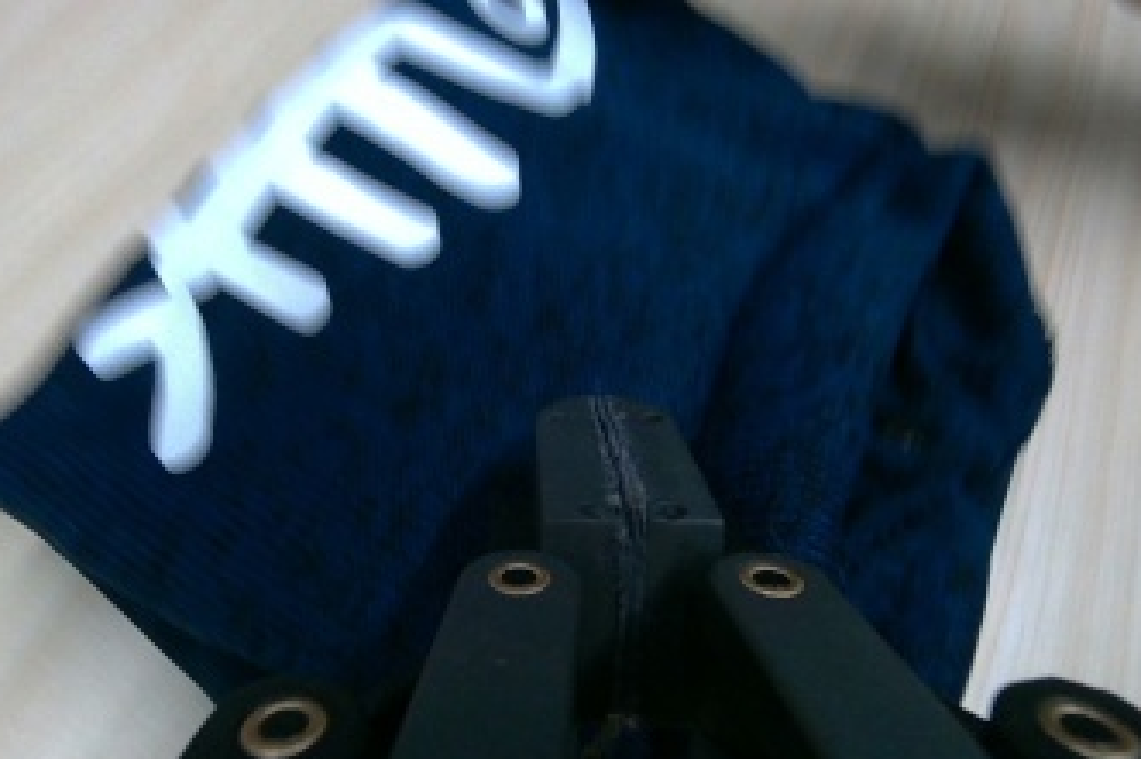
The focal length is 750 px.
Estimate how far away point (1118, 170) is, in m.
0.224
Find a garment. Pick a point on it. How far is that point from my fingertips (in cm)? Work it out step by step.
Where the fingertips would meet: at (596, 461), depth: about 11.4 cm
Garment: at (544, 207), depth: about 18.5 cm
Ahead = object depth - fingertip depth = 18.5 - 11.4 = 7.1 cm
Right of the fingertips: about -0.7 cm
Down from the fingertips: about -5.8 cm
Straight-line distance = sqrt(ahead^2 + right^2 + down^2) = sqrt(7.1^2 + (-0.7)^2 + (-5.8)^2) = 9.2 cm
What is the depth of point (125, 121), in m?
0.199
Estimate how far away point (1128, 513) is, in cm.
16.9
